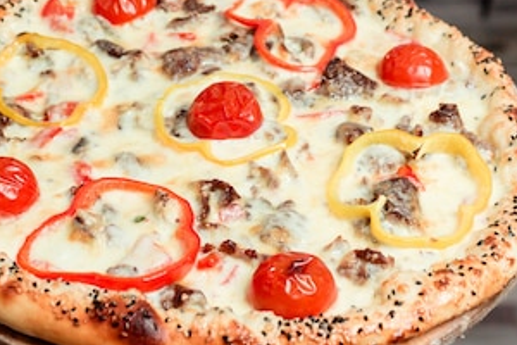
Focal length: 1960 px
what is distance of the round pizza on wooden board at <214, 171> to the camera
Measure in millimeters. 975 mm
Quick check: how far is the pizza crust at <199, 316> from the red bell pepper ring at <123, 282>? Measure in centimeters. 4.3 cm
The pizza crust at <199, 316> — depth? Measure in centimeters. 86.8 cm
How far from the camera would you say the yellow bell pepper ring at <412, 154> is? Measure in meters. 0.978 m
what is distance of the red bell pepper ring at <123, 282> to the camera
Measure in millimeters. 891 mm
